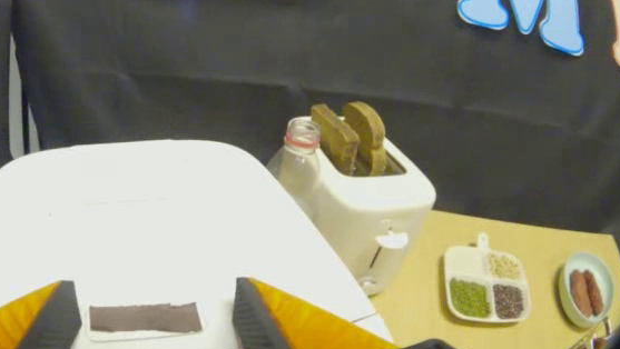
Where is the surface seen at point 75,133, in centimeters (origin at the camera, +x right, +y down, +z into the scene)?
(-51.8, -9.9, 66.0)

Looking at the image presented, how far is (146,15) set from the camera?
1.770 feet

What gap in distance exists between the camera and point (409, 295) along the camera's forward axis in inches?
18.17

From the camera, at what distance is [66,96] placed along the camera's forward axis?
2.006 feet

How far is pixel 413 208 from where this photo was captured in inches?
14.55

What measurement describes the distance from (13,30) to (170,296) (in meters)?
0.800

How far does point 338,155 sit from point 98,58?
0.525 m

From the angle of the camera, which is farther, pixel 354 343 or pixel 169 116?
pixel 169 116

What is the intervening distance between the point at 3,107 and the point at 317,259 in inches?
30.48

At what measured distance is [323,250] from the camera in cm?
22.2

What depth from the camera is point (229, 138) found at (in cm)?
67.0

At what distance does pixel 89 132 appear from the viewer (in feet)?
2.161

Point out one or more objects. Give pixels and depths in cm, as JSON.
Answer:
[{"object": "rice cooker", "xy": [141, 232], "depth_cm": 20.0}]

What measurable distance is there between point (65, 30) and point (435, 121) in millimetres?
772

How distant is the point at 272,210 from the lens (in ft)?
0.810

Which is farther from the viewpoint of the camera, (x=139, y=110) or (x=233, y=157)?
(x=139, y=110)

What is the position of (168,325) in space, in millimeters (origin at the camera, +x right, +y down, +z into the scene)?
(-59, 85, 149)

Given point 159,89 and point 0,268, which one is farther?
point 159,89
